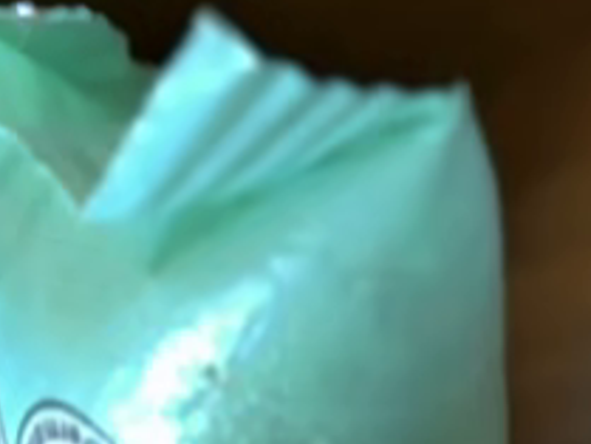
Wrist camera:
The point at (9, 337) sits 68 millimetres from the camera.
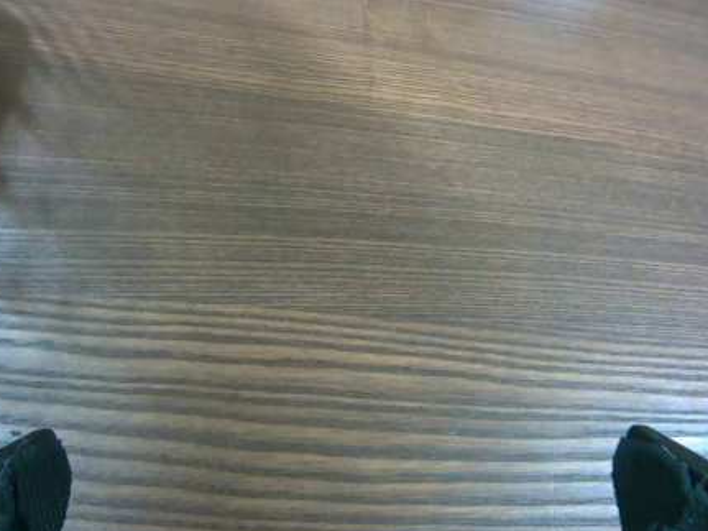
The point at (675, 48) sits 389 millimetres from the camera.
